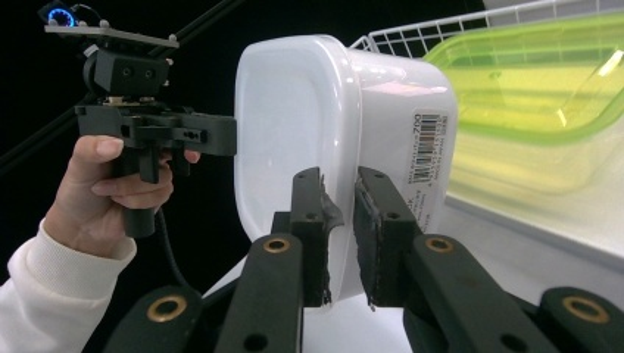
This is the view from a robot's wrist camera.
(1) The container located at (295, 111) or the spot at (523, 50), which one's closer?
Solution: The container located at (295, 111).
